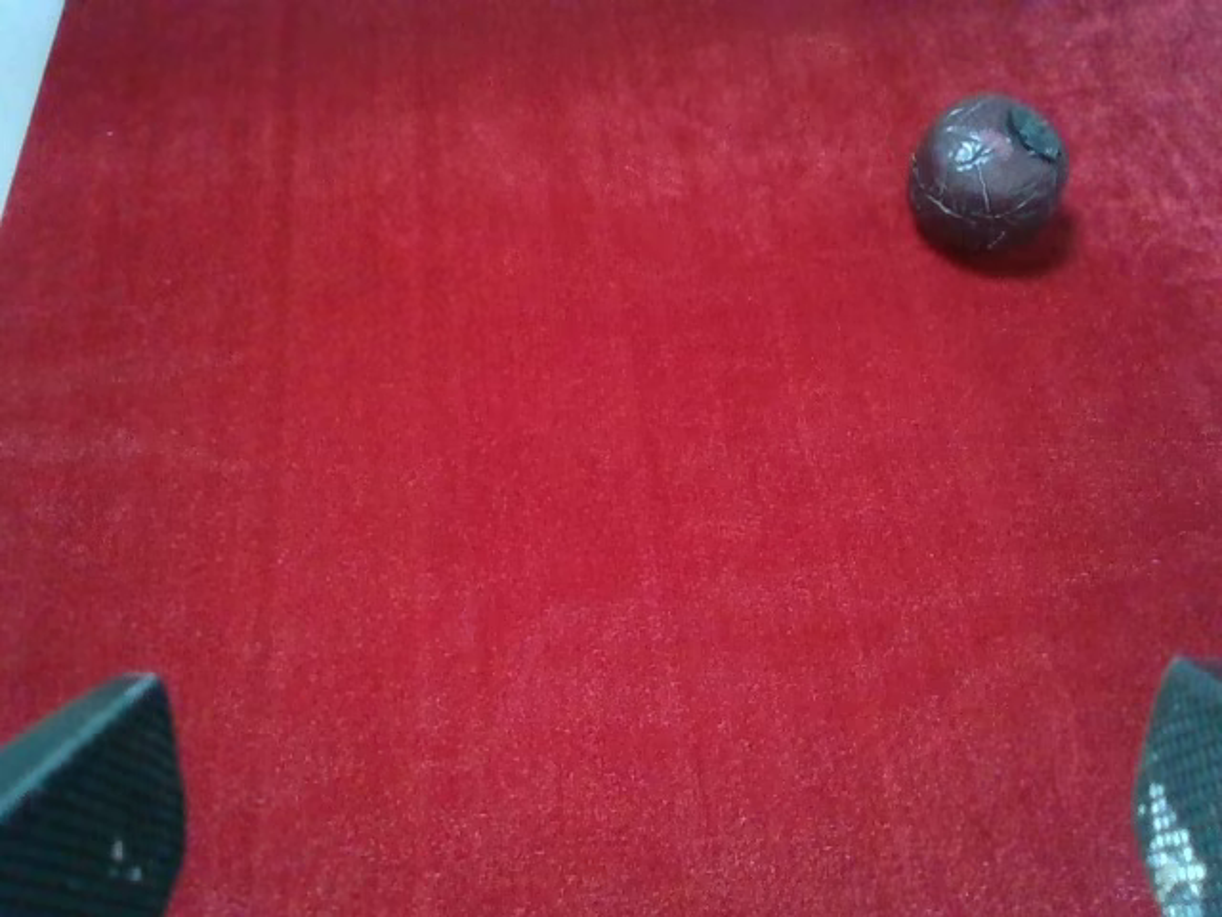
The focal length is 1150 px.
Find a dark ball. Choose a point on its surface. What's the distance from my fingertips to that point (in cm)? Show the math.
Where the fingertips would meet: pixel (652, 747), depth ≈ 12.4 cm
Dark ball: pixel (990, 167), depth ≈ 43.7 cm
Forward = object depth - fingertip depth = 43.7 - 12.4 = 31.3 cm
Right of the fingertips ≈ 13.5 cm
Down from the fingertips ≈ -14.2 cm
Distance = √(forward² + right² + down²) = √(31.3² + 13.5² + (-14.2)²) = 36.9 cm
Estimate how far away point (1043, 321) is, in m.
0.458
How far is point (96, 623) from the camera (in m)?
0.391
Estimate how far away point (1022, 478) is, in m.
0.420
